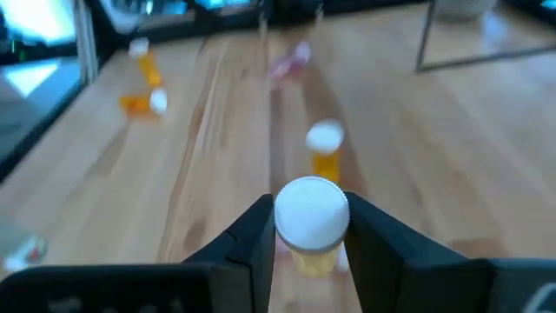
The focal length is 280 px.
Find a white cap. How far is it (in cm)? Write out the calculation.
Position in the image: (311, 208)
Endpoints: (311, 176), (311, 251)
Apparent size = 251 - 176 = 75 px
Real size ≈ 2.5 cm
Distance = focal length * real size / apparent size = 280 * 2.5 / 75 = 9.3 cm
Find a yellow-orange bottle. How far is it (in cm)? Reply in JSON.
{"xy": [325, 135], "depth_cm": 21.6}
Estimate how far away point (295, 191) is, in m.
0.096
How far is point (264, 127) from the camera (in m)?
0.330
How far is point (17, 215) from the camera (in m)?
0.285
